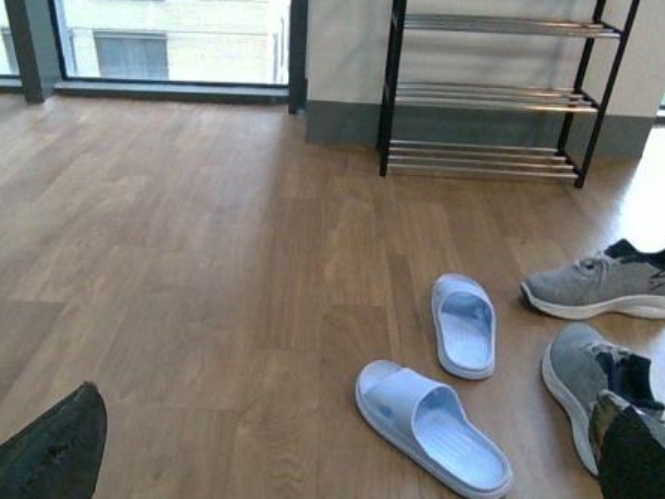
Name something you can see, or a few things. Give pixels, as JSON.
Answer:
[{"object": "black shoe rack", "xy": [501, 48]}]

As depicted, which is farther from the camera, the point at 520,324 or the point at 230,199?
the point at 230,199

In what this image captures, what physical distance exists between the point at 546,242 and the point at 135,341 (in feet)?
2.62

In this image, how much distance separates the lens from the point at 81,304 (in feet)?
3.15

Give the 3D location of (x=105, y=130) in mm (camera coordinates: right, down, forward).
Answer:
(-663, -346, 1710)

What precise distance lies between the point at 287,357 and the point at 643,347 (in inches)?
21.40

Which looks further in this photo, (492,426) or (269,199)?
(269,199)

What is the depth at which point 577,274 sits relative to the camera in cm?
101.5

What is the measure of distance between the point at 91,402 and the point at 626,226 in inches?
53.71

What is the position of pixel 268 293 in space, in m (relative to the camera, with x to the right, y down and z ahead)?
(-0.110, 0.075, 1.008)

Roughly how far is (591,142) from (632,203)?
0.24m

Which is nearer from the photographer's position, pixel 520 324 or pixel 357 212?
pixel 520 324

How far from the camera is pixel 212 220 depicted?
1.24 metres

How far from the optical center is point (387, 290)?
103.1 cm

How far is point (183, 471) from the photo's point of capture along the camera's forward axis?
67.4cm

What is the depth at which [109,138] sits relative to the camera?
164.8 centimetres

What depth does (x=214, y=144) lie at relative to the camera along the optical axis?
5.336ft

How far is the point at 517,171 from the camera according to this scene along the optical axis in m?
1.52
